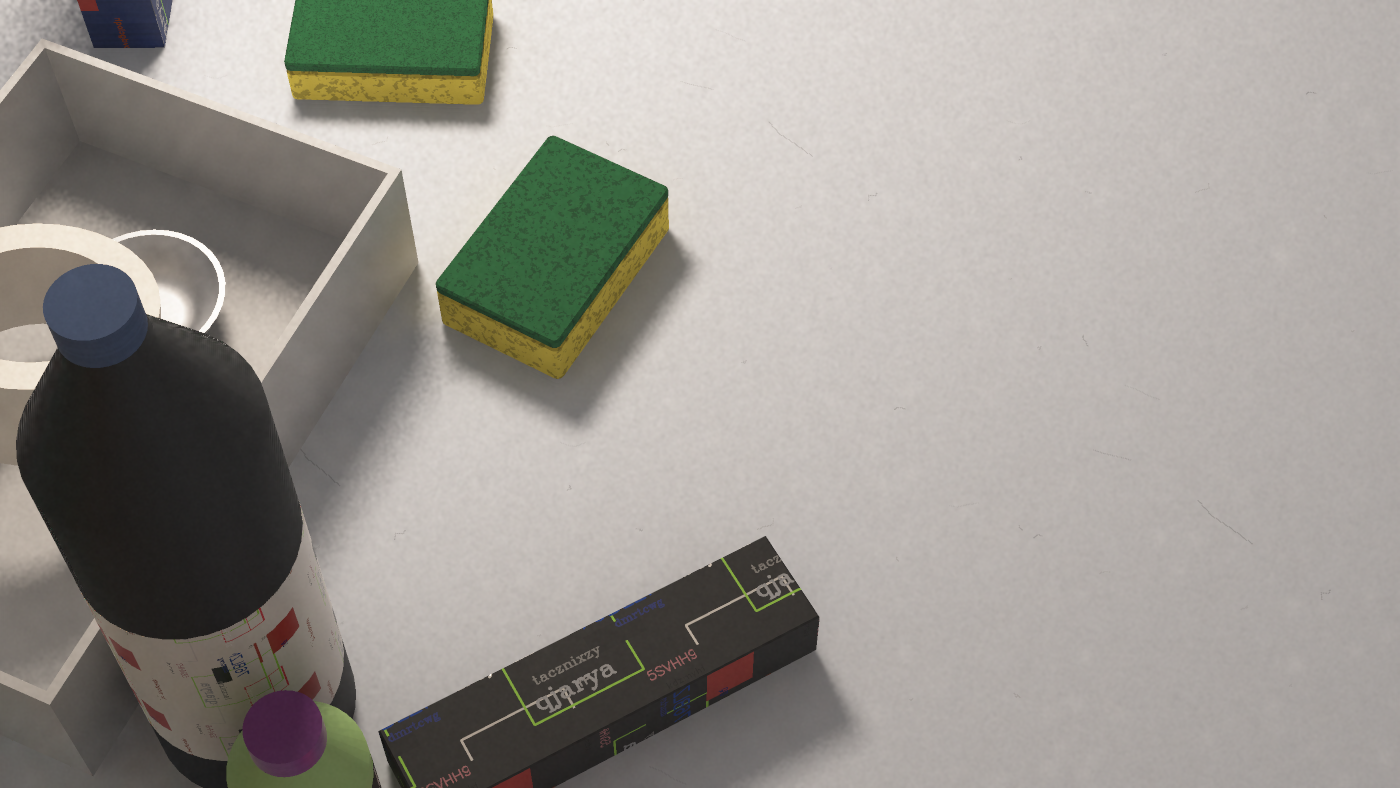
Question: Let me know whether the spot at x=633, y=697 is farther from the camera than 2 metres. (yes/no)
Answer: no

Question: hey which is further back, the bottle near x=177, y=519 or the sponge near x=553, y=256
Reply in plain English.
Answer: The sponge is further.

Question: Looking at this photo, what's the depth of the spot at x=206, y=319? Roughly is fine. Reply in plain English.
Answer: Maybe 1.05 metres.

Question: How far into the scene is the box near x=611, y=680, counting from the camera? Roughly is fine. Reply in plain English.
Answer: It's about 0.93 metres away.

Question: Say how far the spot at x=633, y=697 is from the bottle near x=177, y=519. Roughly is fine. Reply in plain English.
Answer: My estimate is 0.25 metres.

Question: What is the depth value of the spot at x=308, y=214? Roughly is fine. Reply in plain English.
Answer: About 1.08 metres.

